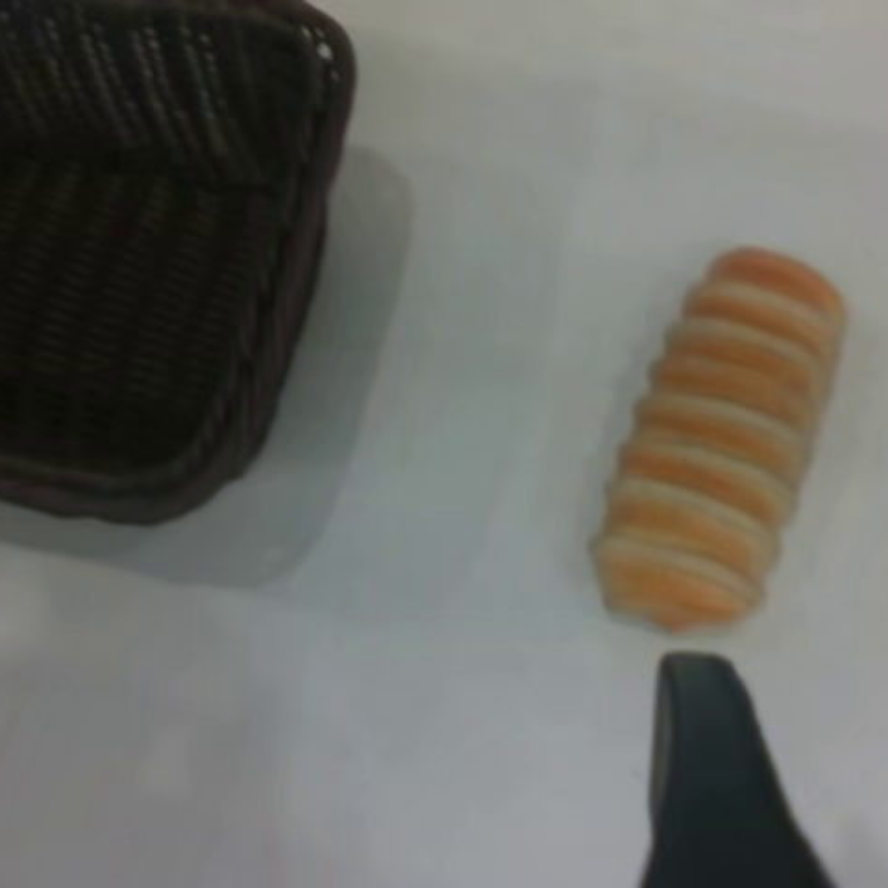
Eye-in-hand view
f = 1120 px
**the bread at [720, 439], width
Measure in centimetres. Digits only.**
6.3

**What would a ruler say the bread at [720, 439] is, lengthwise in centimetres? Digits only.**
14.2

**Tell me the distance from the viewpoint to the bread at [720, 439]. Measure in centimetres. Digits only.**
39.0

